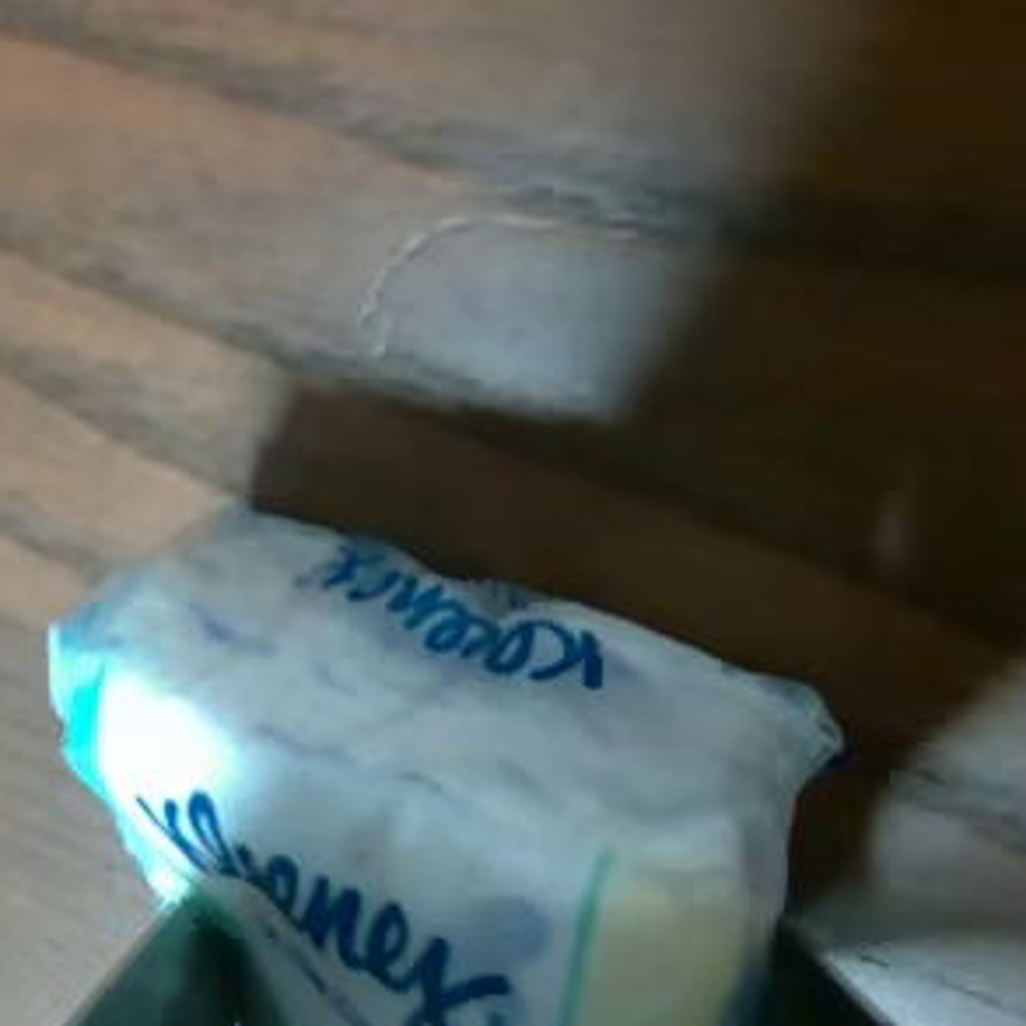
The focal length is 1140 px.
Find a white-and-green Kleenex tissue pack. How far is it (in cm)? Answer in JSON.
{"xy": [435, 772], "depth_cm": 6.9}
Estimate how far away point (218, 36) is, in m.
0.08
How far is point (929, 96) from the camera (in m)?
0.06
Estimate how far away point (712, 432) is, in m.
0.08
